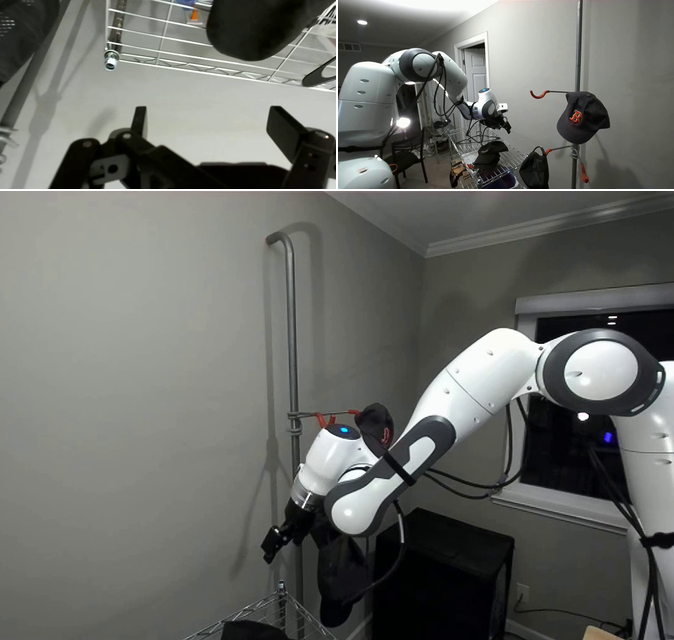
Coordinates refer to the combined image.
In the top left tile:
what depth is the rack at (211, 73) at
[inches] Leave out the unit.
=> 17.9
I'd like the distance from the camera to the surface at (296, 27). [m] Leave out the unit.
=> 0.308
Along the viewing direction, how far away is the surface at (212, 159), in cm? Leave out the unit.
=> 62.6
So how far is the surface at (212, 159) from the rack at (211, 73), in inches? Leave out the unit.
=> 11.3
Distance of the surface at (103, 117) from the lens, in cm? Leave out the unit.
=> 69.2
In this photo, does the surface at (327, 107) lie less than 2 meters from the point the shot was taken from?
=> Yep
